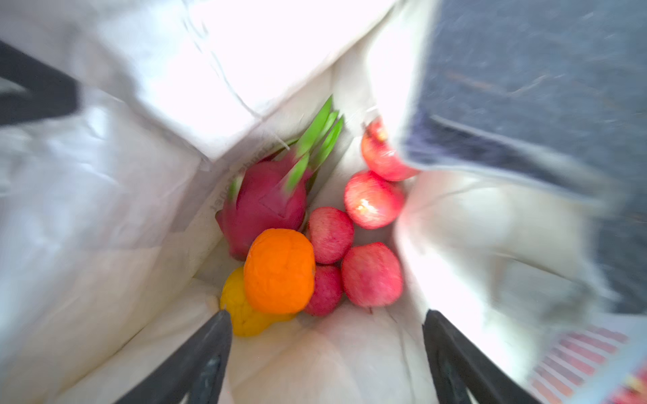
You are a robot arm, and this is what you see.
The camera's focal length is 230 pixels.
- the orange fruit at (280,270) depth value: 17 centimeters
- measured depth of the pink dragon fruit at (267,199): 22 centimeters
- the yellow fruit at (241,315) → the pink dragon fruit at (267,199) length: 11 centimeters
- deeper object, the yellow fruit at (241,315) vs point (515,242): the yellow fruit at (241,315)
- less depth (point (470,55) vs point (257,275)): point (257,275)
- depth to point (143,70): 11 centimeters
